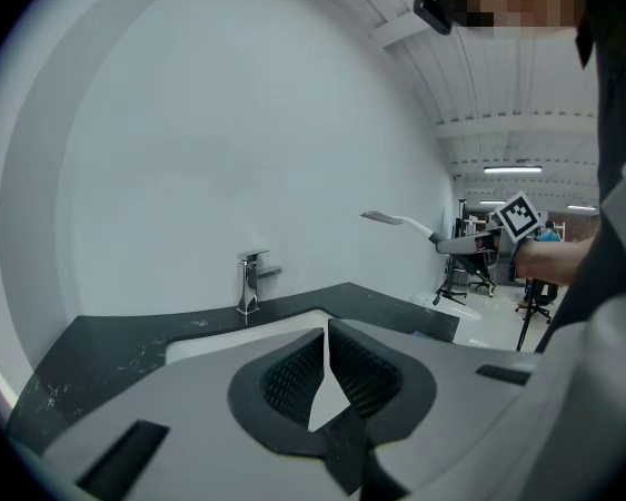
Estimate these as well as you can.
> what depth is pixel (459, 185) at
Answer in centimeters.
222.9 cm
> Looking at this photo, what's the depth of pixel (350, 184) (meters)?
0.699 m
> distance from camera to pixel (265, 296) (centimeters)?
54.0 cm
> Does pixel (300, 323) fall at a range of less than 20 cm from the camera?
no
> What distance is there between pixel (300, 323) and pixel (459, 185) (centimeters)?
343.5 cm
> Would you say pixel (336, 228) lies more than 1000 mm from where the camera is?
no
